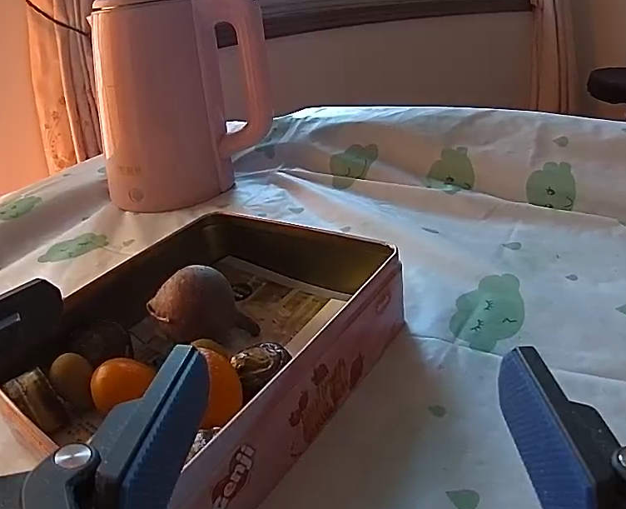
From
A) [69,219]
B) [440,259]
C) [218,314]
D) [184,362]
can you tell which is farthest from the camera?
[69,219]

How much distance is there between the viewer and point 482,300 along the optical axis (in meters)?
0.303

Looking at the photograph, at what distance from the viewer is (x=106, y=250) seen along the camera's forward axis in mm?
426

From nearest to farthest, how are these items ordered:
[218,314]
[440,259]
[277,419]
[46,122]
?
[277,419], [218,314], [440,259], [46,122]

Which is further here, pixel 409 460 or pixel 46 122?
pixel 46 122

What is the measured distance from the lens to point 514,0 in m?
1.960

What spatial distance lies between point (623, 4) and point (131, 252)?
2537mm

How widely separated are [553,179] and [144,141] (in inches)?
14.87

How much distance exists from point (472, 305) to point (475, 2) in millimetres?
1907

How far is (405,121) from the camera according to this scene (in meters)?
0.485

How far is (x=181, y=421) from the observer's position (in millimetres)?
101

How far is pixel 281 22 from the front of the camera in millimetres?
1321

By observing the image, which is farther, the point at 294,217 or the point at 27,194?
the point at 27,194

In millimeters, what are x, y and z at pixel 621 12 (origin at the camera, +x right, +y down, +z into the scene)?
(1496, -1165, 1957)

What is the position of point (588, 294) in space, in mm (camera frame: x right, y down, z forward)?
(173, 28, 289)

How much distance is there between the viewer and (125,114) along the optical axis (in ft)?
1.514

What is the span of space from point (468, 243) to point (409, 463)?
0.201m

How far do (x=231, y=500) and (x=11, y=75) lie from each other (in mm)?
1083

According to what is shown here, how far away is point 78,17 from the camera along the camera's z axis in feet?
2.950

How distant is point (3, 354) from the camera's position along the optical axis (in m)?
0.127

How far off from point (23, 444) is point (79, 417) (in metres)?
0.036

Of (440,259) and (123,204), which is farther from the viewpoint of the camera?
(123,204)

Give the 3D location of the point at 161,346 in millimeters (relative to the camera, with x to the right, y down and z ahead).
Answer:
(-92, 56, 299)
